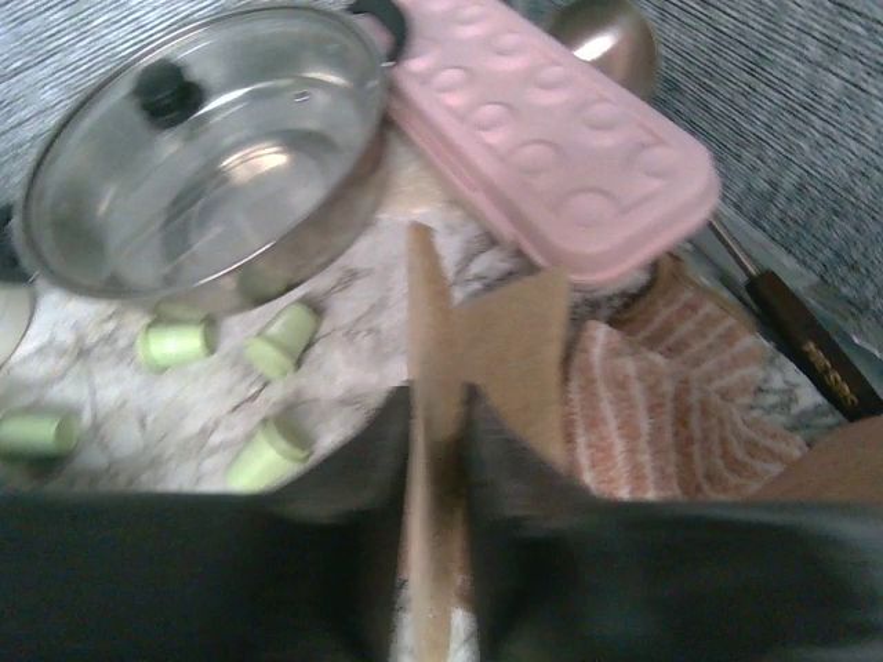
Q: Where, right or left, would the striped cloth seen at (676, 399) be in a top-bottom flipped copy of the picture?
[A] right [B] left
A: [A] right
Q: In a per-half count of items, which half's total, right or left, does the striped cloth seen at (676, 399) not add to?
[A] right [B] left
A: [B] left
